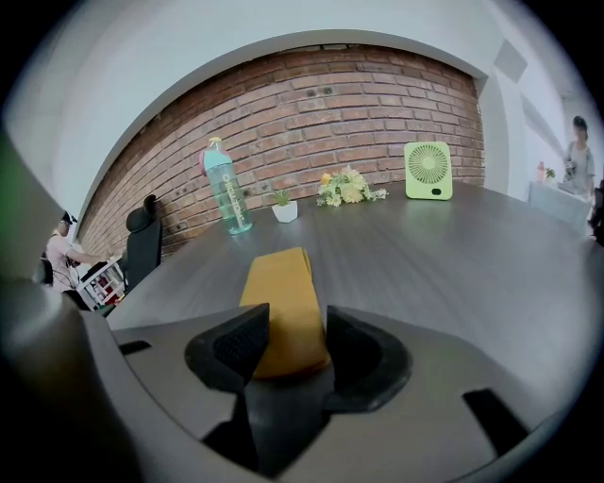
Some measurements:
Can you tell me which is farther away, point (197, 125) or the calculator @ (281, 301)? Point (197, 125)
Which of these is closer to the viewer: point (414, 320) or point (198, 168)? Point (414, 320)
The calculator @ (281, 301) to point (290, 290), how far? Approx. 13 millimeters
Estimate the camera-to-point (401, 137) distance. Approx. 488 millimeters
